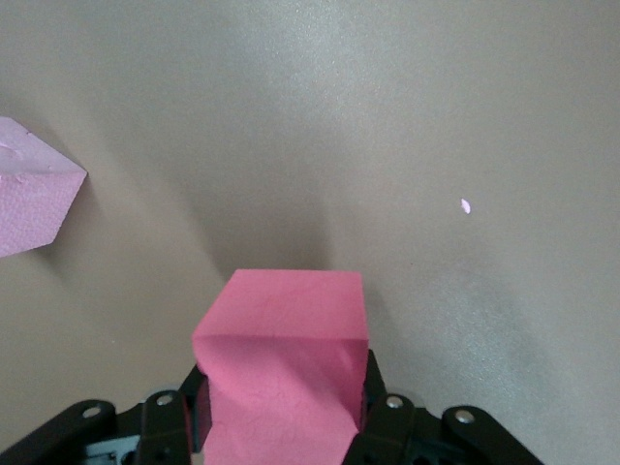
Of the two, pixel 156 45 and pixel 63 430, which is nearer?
pixel 63 430

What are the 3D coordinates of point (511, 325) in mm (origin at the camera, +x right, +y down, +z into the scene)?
(119, 54, 224)

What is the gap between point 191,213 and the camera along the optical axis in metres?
0.237

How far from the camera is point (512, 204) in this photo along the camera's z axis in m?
0.210

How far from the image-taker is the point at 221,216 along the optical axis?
0.235 m

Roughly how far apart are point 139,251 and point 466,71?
22.5 centimetres

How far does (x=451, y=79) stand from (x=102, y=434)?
0.711ft

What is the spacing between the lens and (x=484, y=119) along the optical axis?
203 mm

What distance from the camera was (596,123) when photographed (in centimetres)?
19.7

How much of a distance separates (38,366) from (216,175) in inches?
8.00

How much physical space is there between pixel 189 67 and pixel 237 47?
3.1cm

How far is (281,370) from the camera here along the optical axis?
127mm

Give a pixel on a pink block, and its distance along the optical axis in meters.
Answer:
(286,372), 0.126 meters

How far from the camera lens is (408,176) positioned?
215mm

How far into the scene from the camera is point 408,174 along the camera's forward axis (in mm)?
215

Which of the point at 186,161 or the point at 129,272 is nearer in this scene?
the point at 186,161

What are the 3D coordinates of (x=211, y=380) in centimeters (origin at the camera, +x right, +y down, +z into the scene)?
(-3.5, 5.0, 13.0)

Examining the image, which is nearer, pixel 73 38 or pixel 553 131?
pixel 553 131
